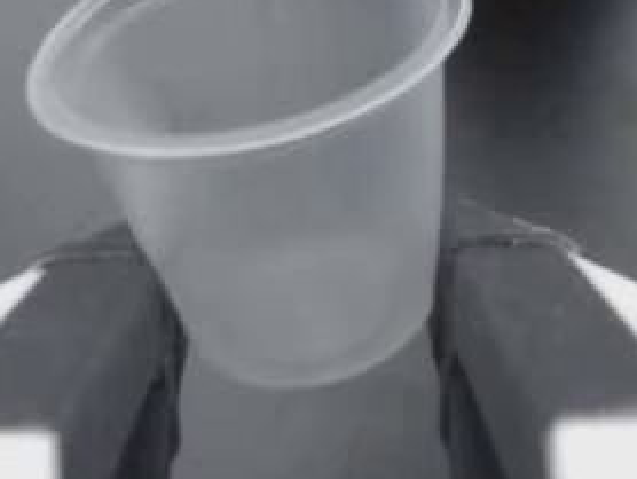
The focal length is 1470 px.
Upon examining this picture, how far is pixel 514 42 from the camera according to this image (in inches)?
17.41

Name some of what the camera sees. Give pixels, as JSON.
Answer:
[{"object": "cup", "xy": [264, 152]}]

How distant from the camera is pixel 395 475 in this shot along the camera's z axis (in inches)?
12.45

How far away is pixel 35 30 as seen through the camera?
0.485m

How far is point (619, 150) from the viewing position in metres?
0.394
